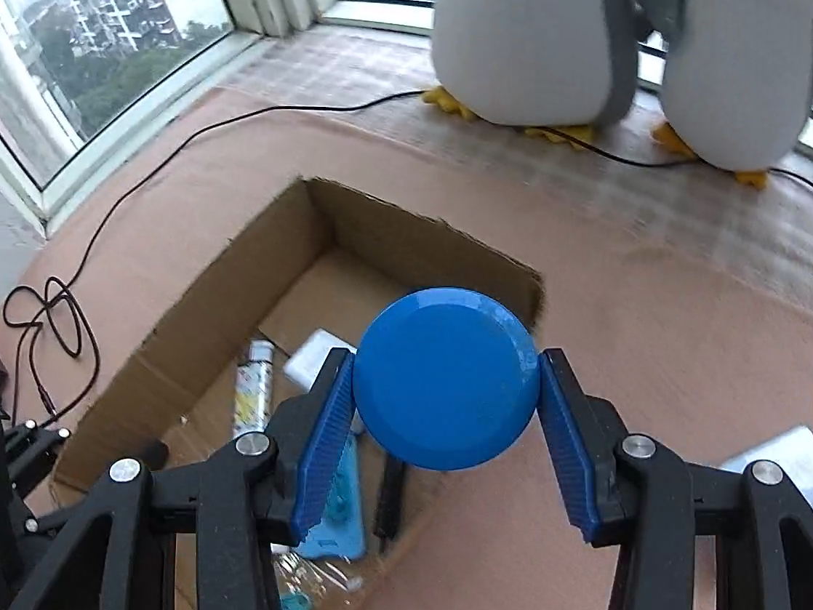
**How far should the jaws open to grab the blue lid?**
47 mm or so.

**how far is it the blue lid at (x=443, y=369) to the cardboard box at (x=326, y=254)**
Best guess: 206 mm.

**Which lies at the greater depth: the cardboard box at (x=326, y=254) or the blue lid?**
the cardboard box

